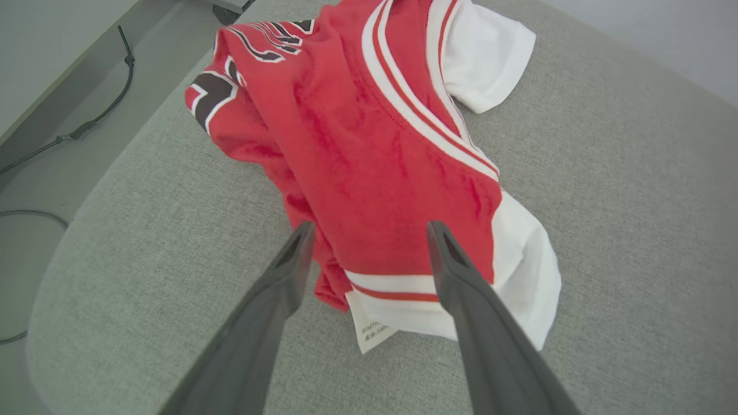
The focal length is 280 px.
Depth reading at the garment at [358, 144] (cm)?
13.0 centimeters
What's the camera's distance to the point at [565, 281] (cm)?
16.1 centimeters
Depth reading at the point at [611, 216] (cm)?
17.4 centimeters
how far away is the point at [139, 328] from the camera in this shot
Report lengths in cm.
15.1 centimeters
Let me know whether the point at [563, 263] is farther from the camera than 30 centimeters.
nope
